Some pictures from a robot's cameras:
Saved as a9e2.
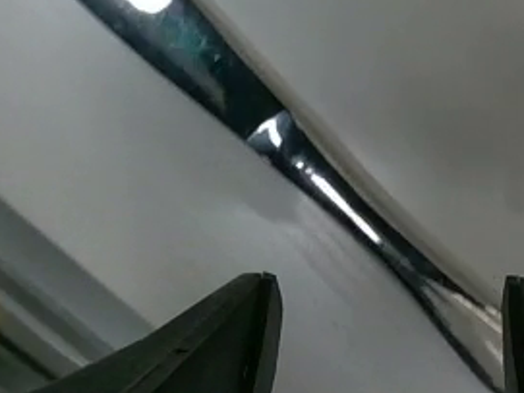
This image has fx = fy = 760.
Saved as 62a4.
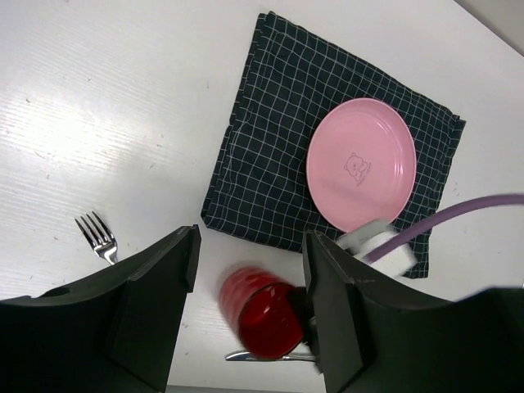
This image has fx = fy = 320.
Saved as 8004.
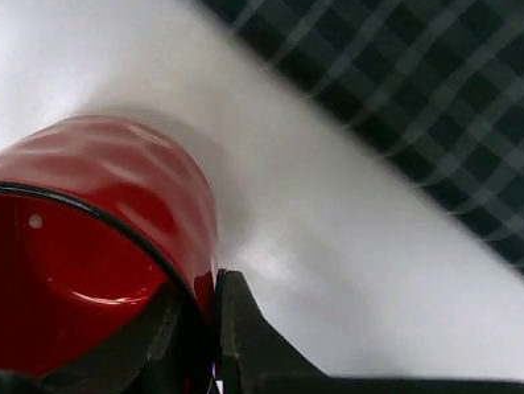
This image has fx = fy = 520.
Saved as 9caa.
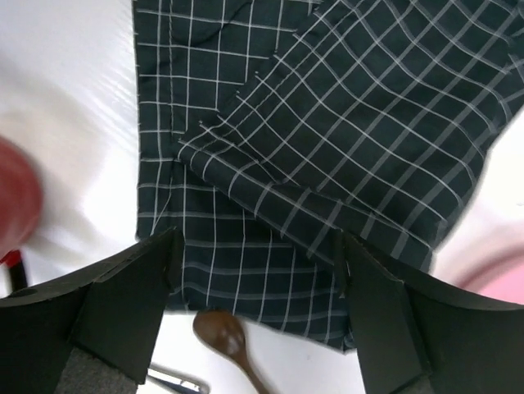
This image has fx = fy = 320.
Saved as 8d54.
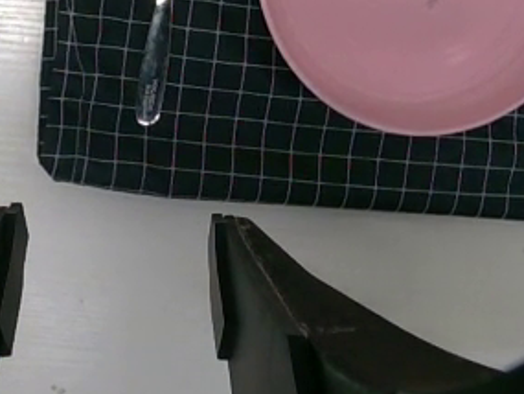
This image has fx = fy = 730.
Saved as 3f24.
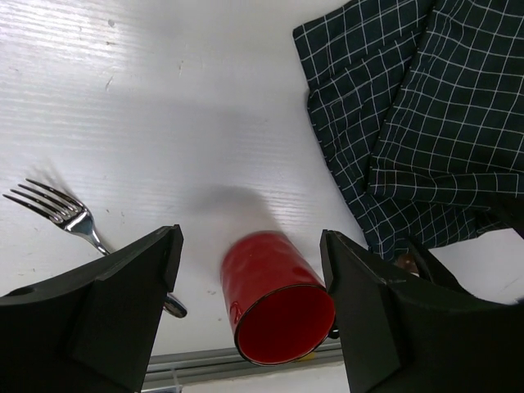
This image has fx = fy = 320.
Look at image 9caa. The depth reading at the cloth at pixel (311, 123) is 19.6 cm.
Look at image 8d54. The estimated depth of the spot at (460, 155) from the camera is 44.9 cm.
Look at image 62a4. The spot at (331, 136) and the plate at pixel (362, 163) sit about 7.2 cm from each other.
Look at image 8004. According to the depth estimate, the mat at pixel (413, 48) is 17.8 cm from the camera.
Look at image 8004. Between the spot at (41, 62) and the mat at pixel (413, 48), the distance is 13.6 cm.
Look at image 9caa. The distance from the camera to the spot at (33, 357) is 6.1 cm.
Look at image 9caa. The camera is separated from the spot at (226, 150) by 17.6 cm.
